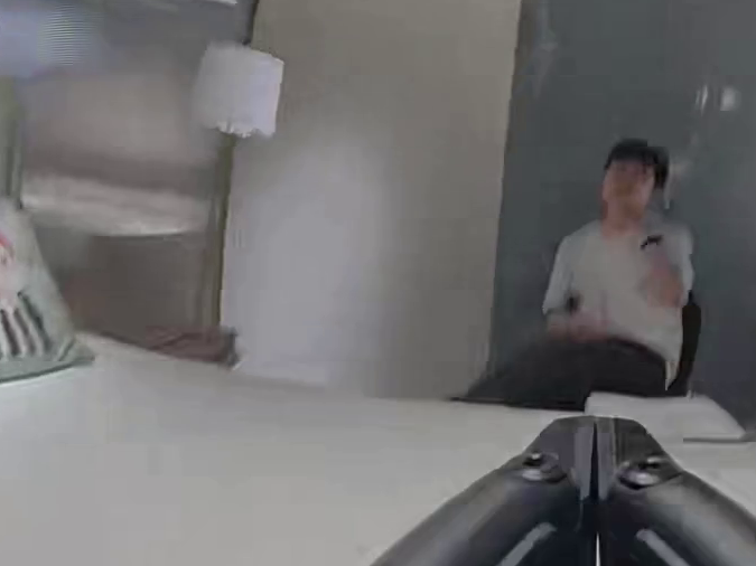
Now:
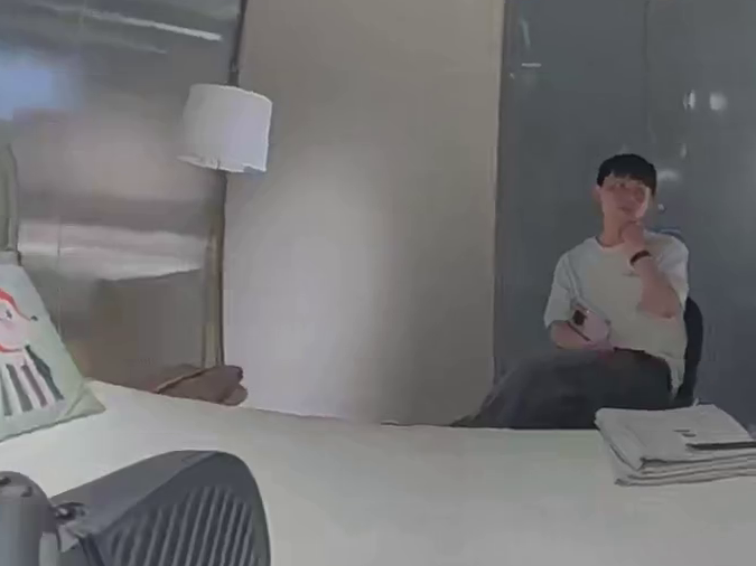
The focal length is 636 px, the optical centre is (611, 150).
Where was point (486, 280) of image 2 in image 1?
[487, 258]
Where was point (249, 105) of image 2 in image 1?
[261, 68]
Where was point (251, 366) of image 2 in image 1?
[246, 330]
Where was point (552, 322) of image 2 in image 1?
[550, 307]
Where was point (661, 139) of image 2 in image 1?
[673, 129]
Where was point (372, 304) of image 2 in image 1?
[371, 276]
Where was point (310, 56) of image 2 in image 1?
[325, 24]
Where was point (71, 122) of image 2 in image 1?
[81, 76]
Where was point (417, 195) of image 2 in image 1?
[423, 169]
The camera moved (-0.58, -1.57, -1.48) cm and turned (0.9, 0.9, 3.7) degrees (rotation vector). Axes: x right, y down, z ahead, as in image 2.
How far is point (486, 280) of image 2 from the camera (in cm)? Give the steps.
Match in image 1: (487, 258)
Lens distortion: small
Without the rotation = (487, 258) rotated by (-0.9, -0.9, -3.7) degrees = (484, 277)
Shift in y = 277 - 280 = -3 px, too small to triangulate
Depth ≈ 288.4 cm
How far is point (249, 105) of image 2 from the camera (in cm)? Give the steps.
Match in image 1: (261, 68)
Lens distortion: too large to triangulate
Depth ≈ 215.4 cm
